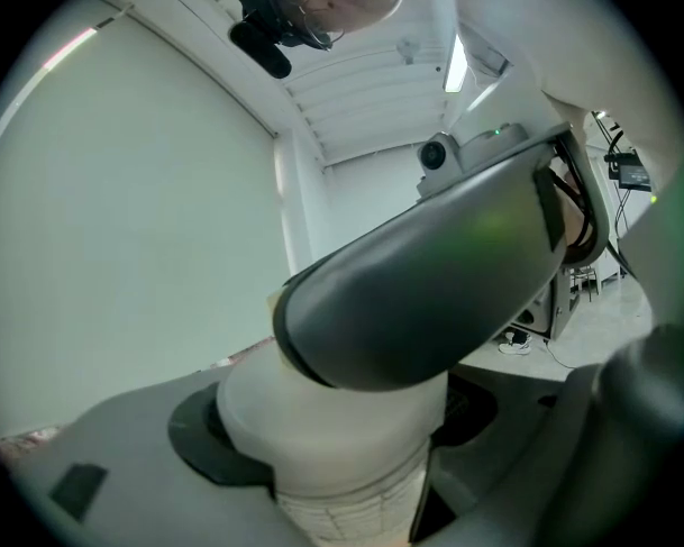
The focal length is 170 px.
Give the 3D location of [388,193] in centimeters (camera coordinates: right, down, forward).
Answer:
(73.0, -126.7, 250.1)

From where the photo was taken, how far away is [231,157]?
103.5cm

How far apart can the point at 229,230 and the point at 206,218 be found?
180mm

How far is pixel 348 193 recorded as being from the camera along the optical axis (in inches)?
103.03

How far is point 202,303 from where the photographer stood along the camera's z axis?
0.706 m

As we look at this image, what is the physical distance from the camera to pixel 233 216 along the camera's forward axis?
1.013m

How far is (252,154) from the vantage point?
50.16 inches

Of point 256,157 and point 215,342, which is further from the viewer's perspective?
point 256,157

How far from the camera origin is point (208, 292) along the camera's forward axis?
75.3 cm

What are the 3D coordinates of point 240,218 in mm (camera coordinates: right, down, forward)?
(-727, -401, 1083)

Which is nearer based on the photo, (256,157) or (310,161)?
(256,157)

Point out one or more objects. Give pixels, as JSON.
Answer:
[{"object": "frosted container", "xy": [330, 441]}]

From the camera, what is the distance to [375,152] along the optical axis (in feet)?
8.275

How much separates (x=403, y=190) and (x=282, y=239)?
204.8 centimetres

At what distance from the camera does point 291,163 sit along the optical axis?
1.663 meters

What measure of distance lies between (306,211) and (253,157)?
2.415 ft

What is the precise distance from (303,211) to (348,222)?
110.4 centimetres

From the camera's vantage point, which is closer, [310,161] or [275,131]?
[275,131]
